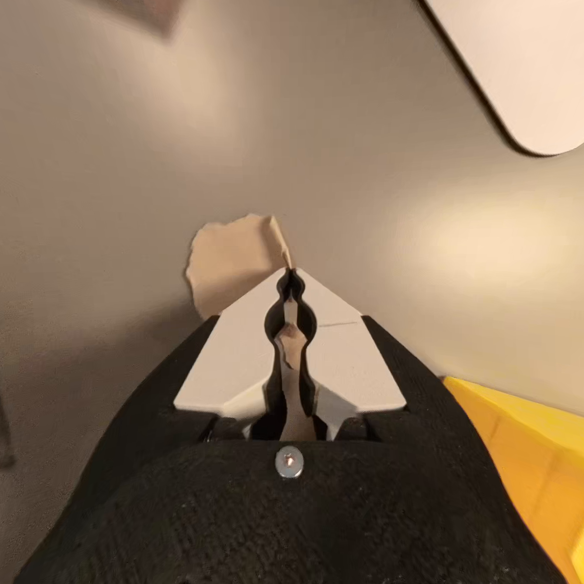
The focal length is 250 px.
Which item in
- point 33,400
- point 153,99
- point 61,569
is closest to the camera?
point 61,569

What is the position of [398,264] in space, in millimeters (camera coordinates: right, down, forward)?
(68, -18, 158)

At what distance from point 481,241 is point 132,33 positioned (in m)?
0.249

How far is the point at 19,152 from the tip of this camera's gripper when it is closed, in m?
0.188

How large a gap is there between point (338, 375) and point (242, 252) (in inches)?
4.34

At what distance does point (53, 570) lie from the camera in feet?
0.131

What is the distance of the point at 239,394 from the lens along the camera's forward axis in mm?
67

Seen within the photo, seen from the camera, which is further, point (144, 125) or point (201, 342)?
point (144, 125)

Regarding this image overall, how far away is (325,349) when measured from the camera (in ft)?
0.267

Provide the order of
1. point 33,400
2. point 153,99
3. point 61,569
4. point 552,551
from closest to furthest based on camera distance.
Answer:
point 61,569
point 552,551
point 153,99
point 33,400

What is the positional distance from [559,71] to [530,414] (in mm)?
192

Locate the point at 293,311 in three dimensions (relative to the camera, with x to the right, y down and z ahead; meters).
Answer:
(0.001, 0.013, 0.162)

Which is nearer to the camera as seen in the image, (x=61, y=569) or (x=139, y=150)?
(x=61, y=569)

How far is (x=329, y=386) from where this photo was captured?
2.72 inches

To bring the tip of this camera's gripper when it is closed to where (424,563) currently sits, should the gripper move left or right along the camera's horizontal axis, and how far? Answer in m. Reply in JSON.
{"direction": "right", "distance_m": 0.021}

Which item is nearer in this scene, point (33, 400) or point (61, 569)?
point (61, 569)

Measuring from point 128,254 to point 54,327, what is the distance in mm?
73

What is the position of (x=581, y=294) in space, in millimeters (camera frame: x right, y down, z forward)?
(185, 2, 156)

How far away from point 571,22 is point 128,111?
10.34 inches

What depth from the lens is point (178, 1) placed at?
14.5 cm

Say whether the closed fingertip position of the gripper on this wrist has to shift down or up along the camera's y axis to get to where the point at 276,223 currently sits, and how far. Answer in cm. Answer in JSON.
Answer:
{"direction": "up", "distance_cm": 3.0}

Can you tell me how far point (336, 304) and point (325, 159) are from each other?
0.100 meters

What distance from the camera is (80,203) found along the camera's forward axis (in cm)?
15.8

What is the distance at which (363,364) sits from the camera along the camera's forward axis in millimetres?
76

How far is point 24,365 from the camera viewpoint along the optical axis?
169 millimetres

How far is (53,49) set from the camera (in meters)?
0.149

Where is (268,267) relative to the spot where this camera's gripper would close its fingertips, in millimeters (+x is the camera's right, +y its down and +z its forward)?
(-15, -3, 7)
